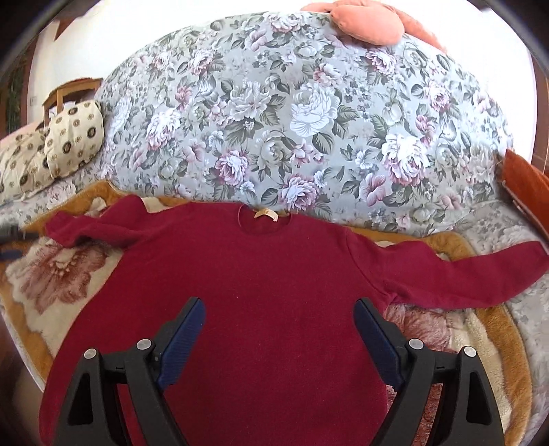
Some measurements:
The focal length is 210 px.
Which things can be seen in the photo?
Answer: A dark red garment, a floral sofa, a patterned throw, some cushions and two black gripper fingers are in view.
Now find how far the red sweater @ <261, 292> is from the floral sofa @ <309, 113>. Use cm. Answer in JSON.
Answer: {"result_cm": 38.1}
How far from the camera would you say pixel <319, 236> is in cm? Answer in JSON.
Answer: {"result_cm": 35.6}
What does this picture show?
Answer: A dark red long-sleeved garment is spread out with its sleeves stretched to the sides on a floral sofa, with two black gripper fingers in the foreground.
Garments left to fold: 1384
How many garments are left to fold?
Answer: There are 1384 garments left to fold.
